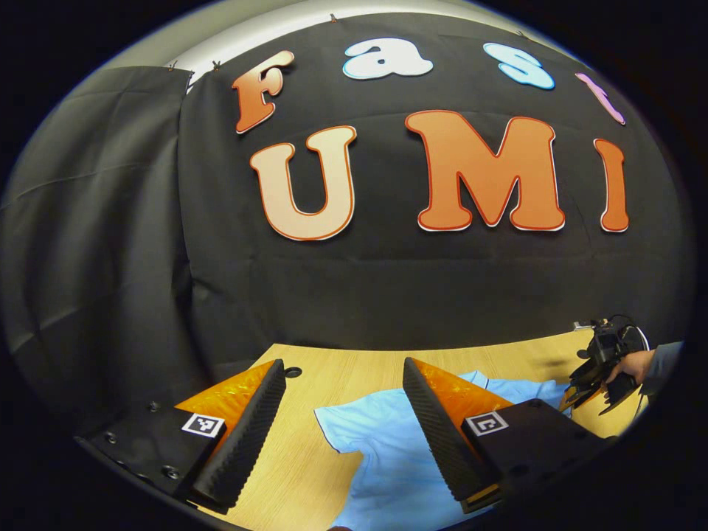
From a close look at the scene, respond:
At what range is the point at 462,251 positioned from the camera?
52.9 centimetres

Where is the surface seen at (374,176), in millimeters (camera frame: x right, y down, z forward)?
(50, -240, 523)

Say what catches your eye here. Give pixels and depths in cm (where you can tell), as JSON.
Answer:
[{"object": "table", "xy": [344, 369], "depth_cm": 59.6}, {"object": "shirt", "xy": [380, 450]}]

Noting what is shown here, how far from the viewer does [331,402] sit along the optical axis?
46.5 cm

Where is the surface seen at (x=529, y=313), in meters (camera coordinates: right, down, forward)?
(0.497, 0.146, 0.516)

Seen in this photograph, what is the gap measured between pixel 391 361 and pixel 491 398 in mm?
574

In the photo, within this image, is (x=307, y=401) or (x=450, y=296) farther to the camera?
(x=450, y=296)

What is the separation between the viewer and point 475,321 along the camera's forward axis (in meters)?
0.578

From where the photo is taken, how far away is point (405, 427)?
14.08 inches

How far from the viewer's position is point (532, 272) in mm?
469

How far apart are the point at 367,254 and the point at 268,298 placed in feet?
1.168

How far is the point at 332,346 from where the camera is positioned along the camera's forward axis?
703 millimetres

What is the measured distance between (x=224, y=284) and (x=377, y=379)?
1.893 feet

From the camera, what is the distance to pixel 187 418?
0.194 feet

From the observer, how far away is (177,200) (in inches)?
24.00

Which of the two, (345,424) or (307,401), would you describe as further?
(307,401)

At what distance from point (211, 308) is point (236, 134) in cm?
67.0
